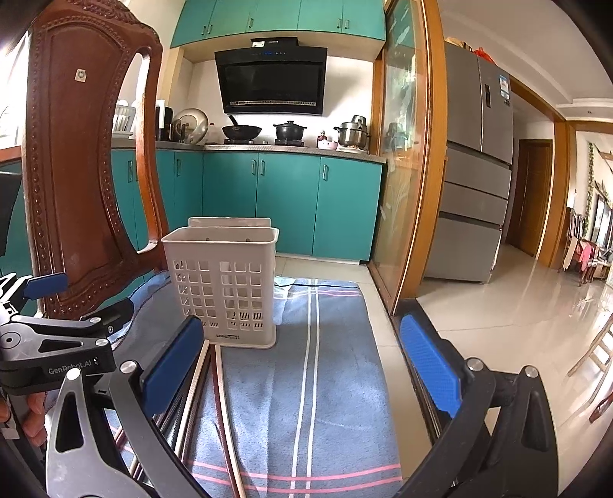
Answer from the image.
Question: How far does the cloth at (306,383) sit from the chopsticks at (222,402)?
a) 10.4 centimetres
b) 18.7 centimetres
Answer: a) 10.4 centimetres

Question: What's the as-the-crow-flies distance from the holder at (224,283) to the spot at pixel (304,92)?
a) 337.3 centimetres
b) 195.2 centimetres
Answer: b) 195.2 centimetres

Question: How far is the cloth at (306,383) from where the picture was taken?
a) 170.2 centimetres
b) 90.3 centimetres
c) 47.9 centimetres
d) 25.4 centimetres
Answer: d) 25.4 centimetres

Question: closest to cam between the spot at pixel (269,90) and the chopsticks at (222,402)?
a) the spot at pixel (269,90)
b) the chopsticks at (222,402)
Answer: b) the chopsticks at (222,402)

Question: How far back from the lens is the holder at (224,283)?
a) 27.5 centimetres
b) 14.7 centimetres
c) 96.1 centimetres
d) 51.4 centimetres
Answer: a) 27.5 centimetres

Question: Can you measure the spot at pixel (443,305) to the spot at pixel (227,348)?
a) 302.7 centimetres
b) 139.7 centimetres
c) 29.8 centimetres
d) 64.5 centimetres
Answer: b) 139.7 centimetres

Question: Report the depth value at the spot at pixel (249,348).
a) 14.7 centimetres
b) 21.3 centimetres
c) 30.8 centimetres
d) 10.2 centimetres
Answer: c) 30.8 centimetres

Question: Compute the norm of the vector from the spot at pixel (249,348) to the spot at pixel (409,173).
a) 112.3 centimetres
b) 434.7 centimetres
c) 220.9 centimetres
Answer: a) 112.3 centimetres

